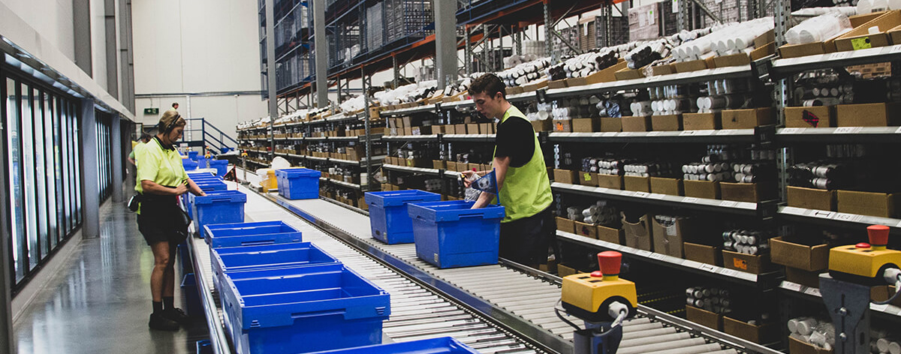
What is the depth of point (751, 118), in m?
4.160
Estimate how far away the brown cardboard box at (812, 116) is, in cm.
382.6
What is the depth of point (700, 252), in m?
4.637
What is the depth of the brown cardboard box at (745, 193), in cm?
427.3
